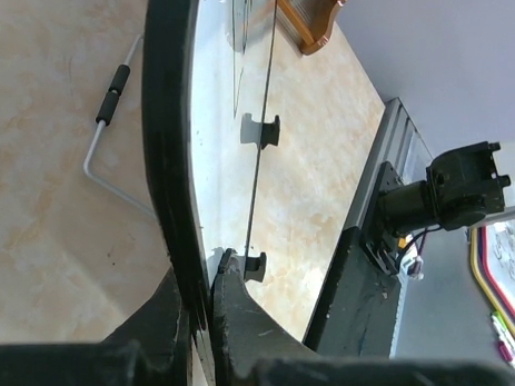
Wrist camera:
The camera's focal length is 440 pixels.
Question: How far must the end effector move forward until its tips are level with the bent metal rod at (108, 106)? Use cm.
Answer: 18.5 centimeters

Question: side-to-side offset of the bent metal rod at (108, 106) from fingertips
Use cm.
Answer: left 7.1 centimeters

